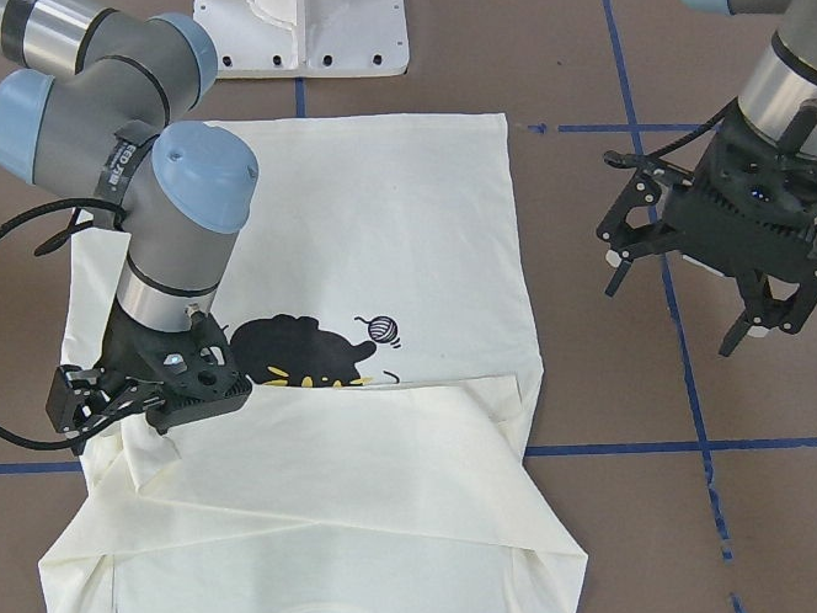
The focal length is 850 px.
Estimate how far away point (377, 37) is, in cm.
105.8
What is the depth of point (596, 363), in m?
0.890
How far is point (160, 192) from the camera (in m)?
0.592
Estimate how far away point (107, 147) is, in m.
0.596
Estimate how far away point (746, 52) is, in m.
1.078
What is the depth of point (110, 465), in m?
0.804
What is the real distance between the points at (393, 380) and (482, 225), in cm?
21.9
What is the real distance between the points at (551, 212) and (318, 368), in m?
0.330
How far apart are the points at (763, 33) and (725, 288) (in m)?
0.396
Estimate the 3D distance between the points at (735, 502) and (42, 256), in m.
0.760
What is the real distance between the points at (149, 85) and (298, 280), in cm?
30.5
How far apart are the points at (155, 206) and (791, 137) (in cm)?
40.6
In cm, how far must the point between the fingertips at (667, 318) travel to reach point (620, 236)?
7.7
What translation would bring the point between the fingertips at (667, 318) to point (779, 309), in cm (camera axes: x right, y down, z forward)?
5.8, -0.4, -5.2
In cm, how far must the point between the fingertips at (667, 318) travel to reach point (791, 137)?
18.5
